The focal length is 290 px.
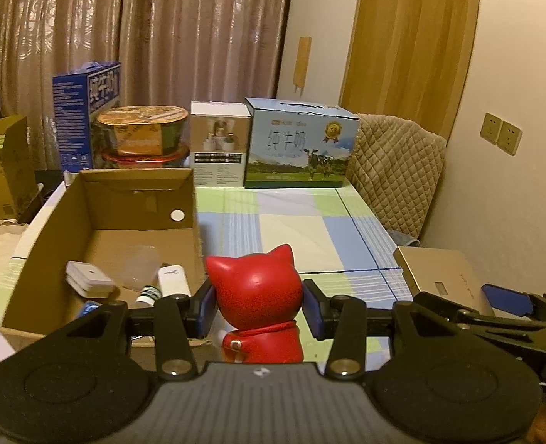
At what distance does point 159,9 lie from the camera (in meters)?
1.10

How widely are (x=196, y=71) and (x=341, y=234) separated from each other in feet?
4.06

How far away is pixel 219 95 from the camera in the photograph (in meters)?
1.45

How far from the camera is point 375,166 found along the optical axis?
2.815 feet

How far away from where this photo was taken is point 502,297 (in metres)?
0.18

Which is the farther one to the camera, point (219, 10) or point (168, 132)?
point (219, 10)

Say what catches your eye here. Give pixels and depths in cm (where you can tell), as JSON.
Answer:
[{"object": "pale wall", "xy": [530, 66]}, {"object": "quilted beige cover", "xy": [395, 163], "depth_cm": 87.4}, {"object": "wooden door", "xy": [407, 47], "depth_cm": 70.7}, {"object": "open cardboard box", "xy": [114, 186], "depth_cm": 44.7}, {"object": "checked cloth", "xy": [291, 236]}, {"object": "glossy red cat-eared figurine", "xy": [256, 294], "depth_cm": 12.9}]

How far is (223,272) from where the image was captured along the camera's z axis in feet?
0.45

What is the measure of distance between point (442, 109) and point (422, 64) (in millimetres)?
200

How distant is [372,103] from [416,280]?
761mm

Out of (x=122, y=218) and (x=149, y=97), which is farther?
(x=149, y=97)

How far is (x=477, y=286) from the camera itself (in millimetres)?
204

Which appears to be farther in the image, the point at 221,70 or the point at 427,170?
the point at 221,70

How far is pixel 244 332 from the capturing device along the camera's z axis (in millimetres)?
135

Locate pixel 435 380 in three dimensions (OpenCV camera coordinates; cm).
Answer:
(3.7, 3.6, 5.1)

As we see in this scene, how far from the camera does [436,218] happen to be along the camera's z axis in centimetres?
103.3

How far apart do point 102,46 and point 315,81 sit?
46.28 inches

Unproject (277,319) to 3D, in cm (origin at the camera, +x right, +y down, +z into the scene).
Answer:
(0.2, 4.7, 13.3)
